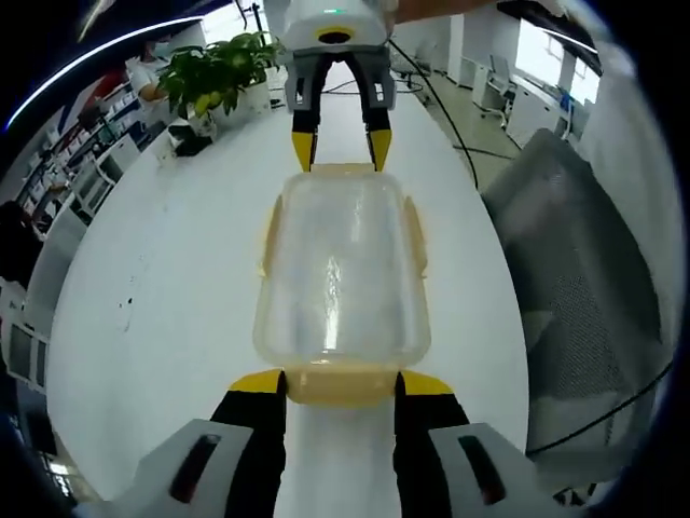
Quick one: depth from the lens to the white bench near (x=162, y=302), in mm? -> 260 mm or so.
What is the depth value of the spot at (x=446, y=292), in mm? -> 240 mm, roughly.
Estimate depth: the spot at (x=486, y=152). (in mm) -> Around 1659 mm.
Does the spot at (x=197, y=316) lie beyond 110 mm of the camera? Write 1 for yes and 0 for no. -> 1
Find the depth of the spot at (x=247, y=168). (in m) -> The camera is 0.392 m from the spot at (x=247, y=168).
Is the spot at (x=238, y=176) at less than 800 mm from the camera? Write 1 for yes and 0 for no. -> 1
